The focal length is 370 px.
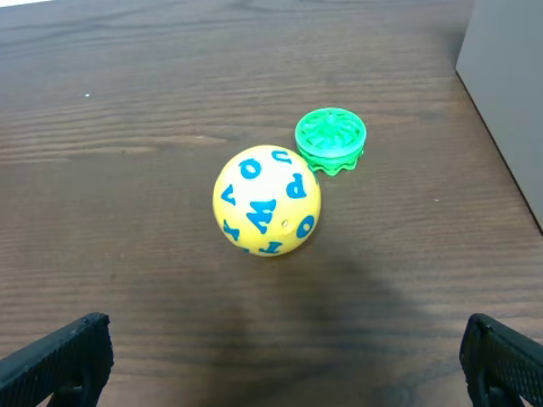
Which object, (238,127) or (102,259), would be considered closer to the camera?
(102,259)

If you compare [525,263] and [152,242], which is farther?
[152,242]

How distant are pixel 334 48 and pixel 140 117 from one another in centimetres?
20.5

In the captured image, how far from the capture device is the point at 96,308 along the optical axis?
228 millimetres

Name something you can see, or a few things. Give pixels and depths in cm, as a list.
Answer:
- green disc toy (329, 138): 26.5 cm

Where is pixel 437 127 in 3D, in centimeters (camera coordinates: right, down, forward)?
(13.3, -6.1, 29.0)

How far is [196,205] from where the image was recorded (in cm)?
27.0

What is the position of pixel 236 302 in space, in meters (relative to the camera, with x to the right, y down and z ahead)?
(-0.021, 0.059, 0.220)

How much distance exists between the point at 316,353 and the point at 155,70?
0.326 m

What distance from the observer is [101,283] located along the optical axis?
0.784ft

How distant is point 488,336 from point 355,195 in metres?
0.181

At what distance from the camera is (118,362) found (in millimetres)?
206

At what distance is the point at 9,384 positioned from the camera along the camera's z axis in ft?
0.206

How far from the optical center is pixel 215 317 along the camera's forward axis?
0.216 meters

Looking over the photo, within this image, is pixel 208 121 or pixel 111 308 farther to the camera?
pixel 208 121

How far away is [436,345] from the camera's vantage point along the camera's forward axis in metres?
0.191

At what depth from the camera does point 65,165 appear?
0.312 meters

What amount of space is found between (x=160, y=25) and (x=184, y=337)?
389 millimetres
